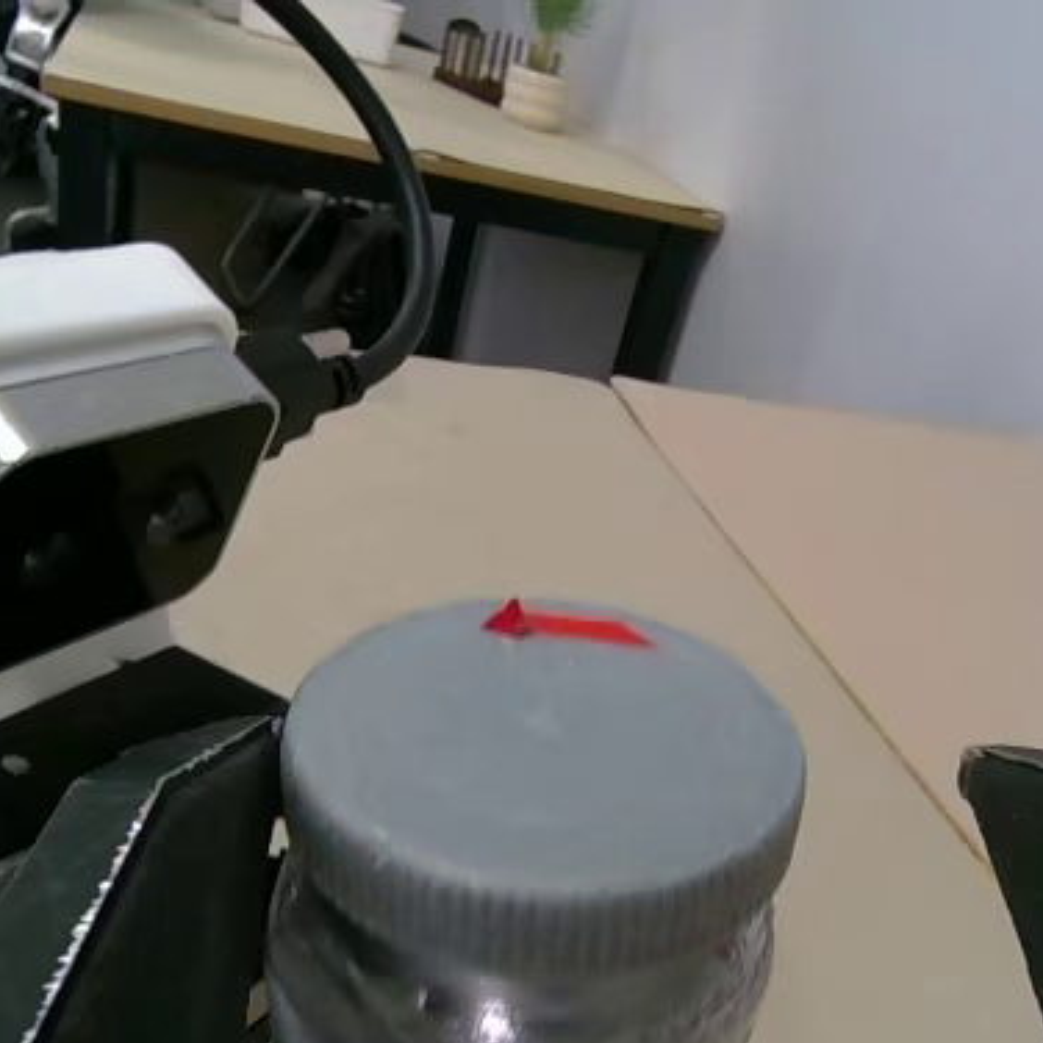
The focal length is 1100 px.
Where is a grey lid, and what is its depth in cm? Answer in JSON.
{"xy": [533, 803], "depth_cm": 8.4}
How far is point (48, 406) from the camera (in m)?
0.11
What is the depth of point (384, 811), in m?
0.08
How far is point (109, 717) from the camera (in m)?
0.16
